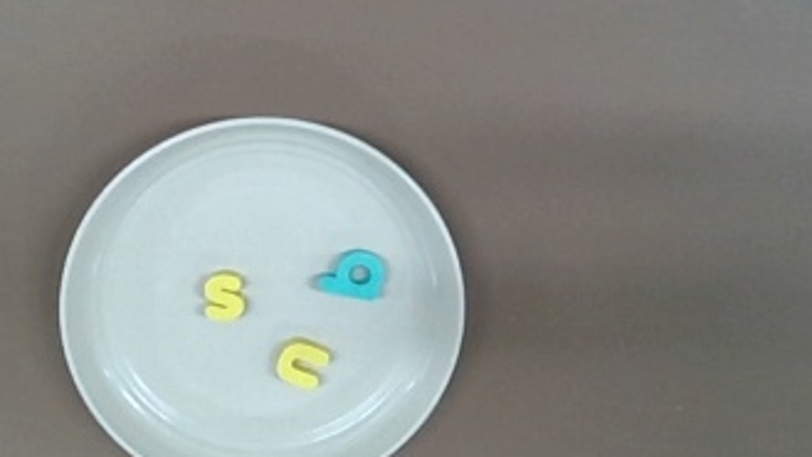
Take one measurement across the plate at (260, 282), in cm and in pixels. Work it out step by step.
Actual span ≈ 19.8 cm
Edge pixels: (60, 308), (462, 308)
Span in the image = 462 - 60 = 402 px
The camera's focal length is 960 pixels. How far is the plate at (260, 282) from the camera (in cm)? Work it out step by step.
Depth = focal length * actual span / span in the image = 960 * 19.8 / 402 = 47.3 cm
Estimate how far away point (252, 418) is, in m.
0.500
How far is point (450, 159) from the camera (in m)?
0.484
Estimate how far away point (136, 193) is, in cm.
46.4
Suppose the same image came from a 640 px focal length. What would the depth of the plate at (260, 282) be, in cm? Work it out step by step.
Depth = focal length * actual span / span in the image = 640 * 19.8 / 402 = 31.5 cm
